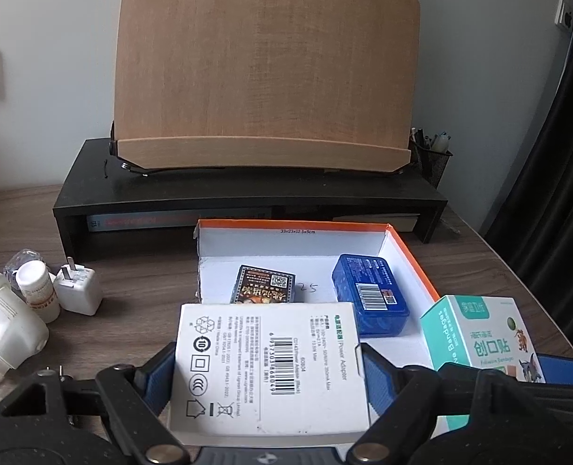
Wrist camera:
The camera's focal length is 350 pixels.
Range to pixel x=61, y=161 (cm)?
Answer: Somewhere near 46.2 cm.
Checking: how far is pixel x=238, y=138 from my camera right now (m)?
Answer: It's 0.386 m away.
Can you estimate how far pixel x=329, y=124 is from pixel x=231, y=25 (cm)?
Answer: About 17.4 cm, straight-line.
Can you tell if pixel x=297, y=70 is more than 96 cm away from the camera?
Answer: No
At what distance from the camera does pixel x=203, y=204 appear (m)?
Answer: 0.352 m from the camera.
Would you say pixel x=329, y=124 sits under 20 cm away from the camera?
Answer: No
